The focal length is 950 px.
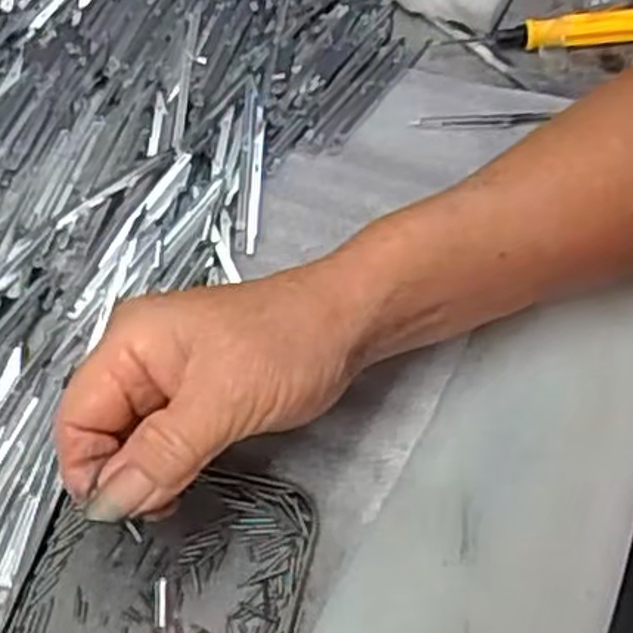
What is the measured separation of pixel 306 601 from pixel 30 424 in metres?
0.13

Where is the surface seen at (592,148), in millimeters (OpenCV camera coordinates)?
(100, -61, 347)

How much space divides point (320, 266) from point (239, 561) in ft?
0.40

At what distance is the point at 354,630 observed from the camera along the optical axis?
340 mm

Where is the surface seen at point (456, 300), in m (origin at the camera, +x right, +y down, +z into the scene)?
(0.050, -0.006, 0.338)

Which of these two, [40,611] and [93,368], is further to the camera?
[40,611]

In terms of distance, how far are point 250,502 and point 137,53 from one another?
0.23 m

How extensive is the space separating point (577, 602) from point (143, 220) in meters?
0.24

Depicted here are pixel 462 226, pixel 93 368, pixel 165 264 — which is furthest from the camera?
pixel 165 264

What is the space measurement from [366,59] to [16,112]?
177 millimetres

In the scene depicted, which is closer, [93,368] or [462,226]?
[93,368]

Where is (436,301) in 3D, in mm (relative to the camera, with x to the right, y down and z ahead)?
(41, -5, 331)

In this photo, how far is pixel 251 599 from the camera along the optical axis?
13.95 inches

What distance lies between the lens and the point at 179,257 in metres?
0.41

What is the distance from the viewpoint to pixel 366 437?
0.38 m

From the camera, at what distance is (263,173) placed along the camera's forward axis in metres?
0.45

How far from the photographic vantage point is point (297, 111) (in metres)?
0.46

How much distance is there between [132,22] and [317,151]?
11.6 cm

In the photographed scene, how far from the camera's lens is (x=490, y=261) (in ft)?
1.10

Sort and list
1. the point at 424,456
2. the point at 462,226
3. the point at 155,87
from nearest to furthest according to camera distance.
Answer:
1. the point at 462,226
2. the point at 424,456
3. the point at 155,87

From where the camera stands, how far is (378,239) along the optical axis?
12.62 inches

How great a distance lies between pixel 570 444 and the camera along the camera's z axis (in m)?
0.38
